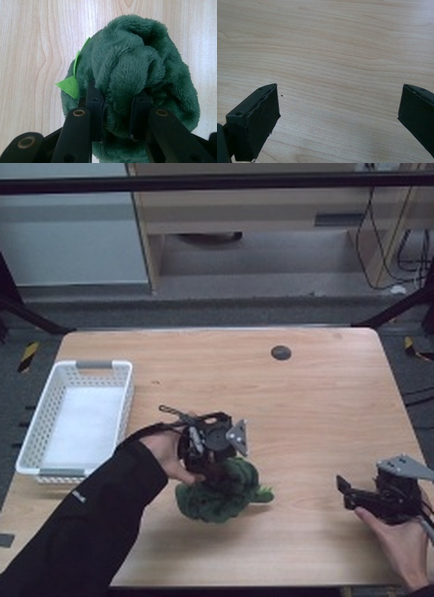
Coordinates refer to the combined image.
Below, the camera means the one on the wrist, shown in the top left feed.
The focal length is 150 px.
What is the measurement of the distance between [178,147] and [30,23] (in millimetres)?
239

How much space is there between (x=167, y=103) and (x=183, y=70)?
2.2 cm

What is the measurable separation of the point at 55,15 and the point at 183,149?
225 millimetres

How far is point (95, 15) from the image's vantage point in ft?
0.689

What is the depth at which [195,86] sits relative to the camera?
0.667 ft

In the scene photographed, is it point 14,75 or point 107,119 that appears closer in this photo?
point 107,119

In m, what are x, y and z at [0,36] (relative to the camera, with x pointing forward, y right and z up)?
(0.211, -0.166, 0.068)

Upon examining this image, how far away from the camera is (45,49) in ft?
0.687

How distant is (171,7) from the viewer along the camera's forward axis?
20.9 centimetres

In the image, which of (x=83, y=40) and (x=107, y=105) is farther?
(x=83, y=40)

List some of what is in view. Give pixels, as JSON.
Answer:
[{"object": "small light-green felt leaf", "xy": [68, 85]}, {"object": "plush toy", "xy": [136, 71]}]

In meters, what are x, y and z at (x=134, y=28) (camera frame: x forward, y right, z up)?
(0.083, 0.014, 0.030)

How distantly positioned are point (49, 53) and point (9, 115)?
0.361ft

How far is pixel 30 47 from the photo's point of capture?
0.210 meters

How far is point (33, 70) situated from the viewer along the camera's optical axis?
0.683 ft

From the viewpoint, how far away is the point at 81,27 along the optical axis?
0.688 feet

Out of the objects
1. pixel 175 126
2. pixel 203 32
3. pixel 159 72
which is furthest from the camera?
pixel 203 32

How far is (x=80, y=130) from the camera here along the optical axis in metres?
0.059
